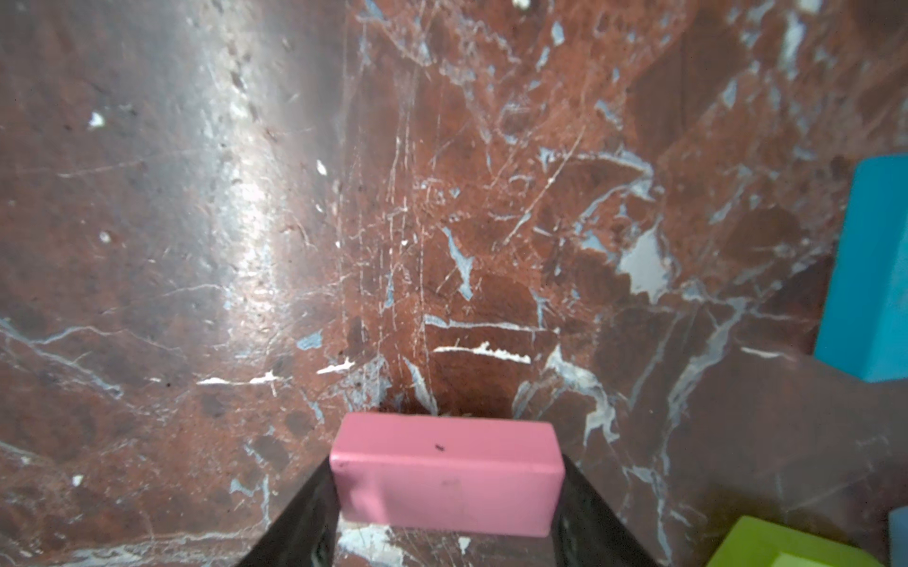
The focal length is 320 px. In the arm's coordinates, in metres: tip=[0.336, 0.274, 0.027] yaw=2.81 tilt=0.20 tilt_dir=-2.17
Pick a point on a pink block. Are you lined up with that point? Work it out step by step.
Pink block: pixel (447, 473)
Where the gripper would land: (445, 466)
Offset right in the picture ≈ 0.000 m
Offset up in the picture ≈ 0.009 m, after correcting for the viewing angle (in raw pixels, the point is below the landing spot)
Picture right, in the arm's axes = (cos(yaw), sin(yaw)) = (cos(2.81), sin(2.81)) = (-0.946, 0.326)
Picture up, in the arm's axes = (-sin(yaw), cos(yaw)) = (-0.326, -0.946)
Move = offset right × picture right + offset up × picture up = 0.000 × (-0.946, 0.326) + 0.009 × (-0.326, -0.946) = (-0.003, -0.009) m
New position = tip + move = (0.336, 0.274) + (-0.003, -0.009) = (0.333, 0.265) m
Distance to move = √((-0.003)² + (-0.009)²) = 0.009 m
Lined up (within 0.02 m)? 0.009 < 0.02, so yes
